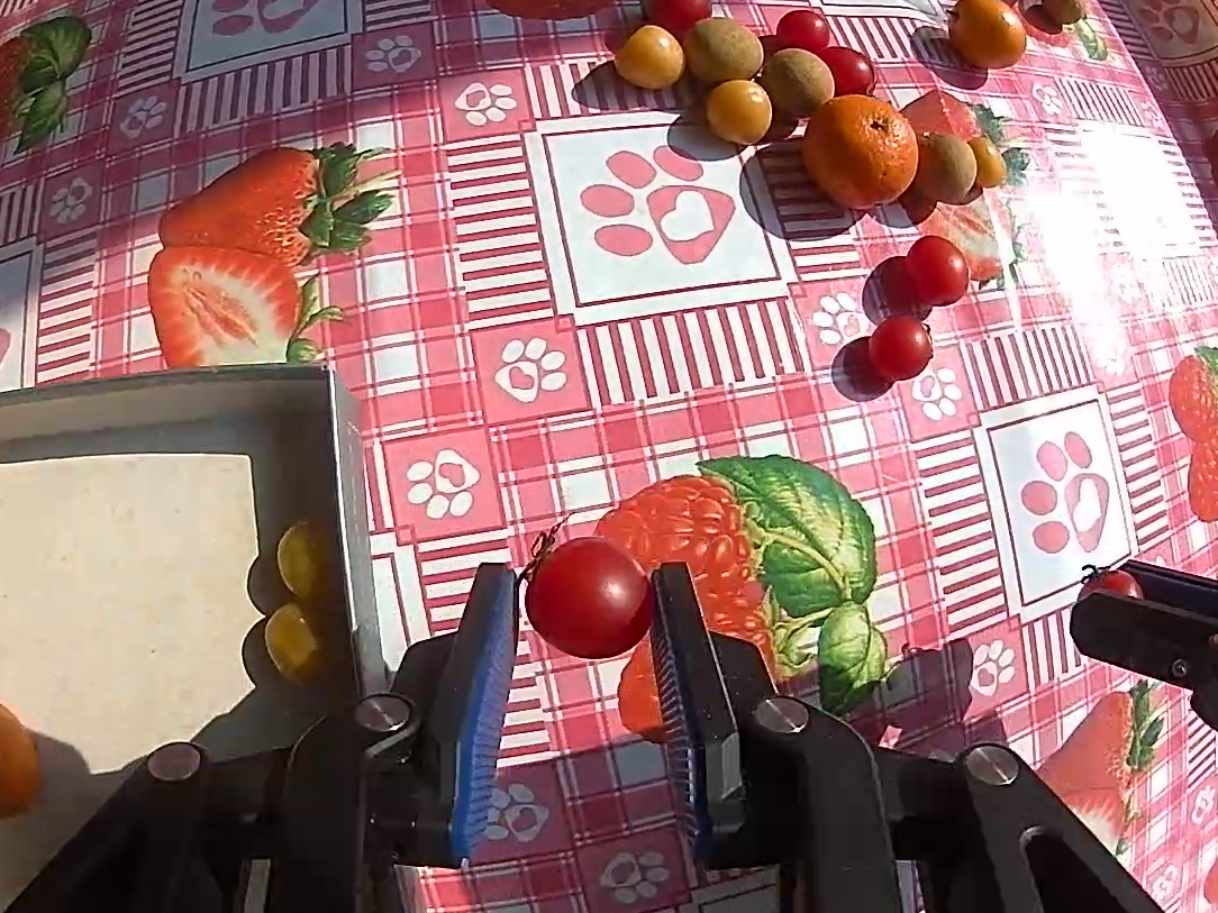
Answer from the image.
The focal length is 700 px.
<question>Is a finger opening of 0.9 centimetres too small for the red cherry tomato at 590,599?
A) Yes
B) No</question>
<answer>A</answer>
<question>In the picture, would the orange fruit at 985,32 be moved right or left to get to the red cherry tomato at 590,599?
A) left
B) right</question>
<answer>A</answer>
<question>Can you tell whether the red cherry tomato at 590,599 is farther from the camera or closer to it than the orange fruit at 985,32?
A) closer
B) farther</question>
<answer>A</answer>
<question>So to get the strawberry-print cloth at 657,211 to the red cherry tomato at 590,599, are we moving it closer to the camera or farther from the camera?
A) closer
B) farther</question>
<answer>A</answer>
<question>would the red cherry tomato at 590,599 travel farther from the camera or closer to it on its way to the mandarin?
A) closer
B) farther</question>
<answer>B</answer>
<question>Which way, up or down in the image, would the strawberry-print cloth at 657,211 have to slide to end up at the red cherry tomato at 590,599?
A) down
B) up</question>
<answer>A</answer>
